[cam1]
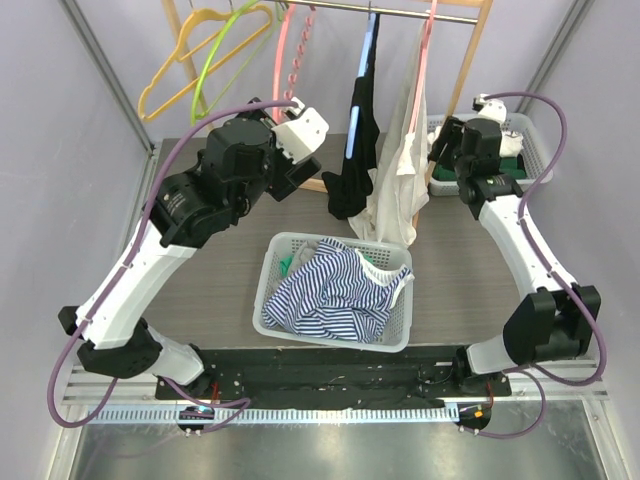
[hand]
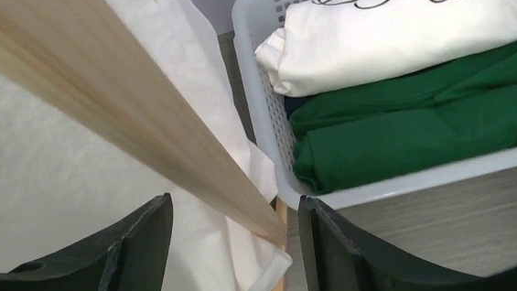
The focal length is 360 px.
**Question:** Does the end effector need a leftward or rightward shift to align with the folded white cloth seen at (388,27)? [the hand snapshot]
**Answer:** right

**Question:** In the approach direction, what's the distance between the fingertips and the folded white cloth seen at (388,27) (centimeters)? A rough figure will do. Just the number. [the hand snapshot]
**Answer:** 24

